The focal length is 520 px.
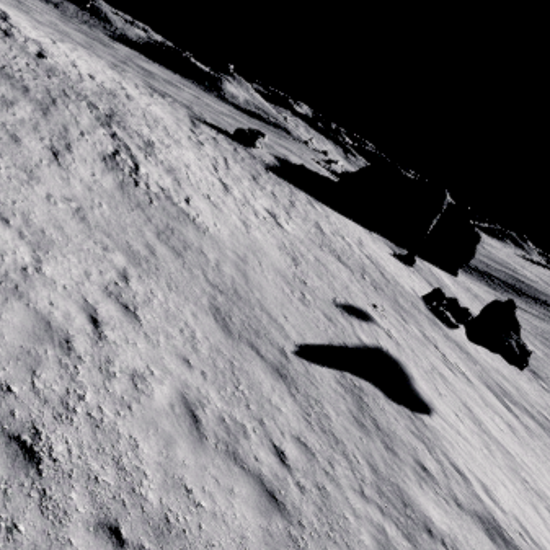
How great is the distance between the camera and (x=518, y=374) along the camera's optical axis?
132 ft

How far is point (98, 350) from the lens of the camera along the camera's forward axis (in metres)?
7.90

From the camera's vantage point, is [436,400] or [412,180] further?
[412,180]

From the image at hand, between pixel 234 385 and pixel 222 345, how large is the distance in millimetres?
1299

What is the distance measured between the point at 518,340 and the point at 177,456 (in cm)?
1960

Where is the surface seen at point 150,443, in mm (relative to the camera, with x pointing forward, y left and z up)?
(7139, 1756, -2331)

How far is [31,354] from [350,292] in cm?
1765

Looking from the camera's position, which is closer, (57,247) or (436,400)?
(57,247)

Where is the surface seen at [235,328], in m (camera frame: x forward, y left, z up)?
(12.35, 0.99, -1.26)

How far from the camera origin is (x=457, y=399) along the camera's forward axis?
21371 millimetres

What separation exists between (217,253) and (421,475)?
7797mm

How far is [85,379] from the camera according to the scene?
7.17m

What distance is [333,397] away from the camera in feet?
43.0

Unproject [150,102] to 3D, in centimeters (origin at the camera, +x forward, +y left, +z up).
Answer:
(2962, 736, 1016)

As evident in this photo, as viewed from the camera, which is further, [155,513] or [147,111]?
[147,111]

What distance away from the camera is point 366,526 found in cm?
942

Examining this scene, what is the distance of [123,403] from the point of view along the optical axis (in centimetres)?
735

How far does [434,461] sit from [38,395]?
11.0 m

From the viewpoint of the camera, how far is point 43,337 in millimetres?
7211

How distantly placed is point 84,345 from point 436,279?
4682cm

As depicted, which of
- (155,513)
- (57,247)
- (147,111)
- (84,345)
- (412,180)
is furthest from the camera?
(412,180)

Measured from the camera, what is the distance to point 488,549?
1218cm

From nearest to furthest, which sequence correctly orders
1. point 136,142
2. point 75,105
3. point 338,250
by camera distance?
point 75,105 < point 136,142 < point 338,250
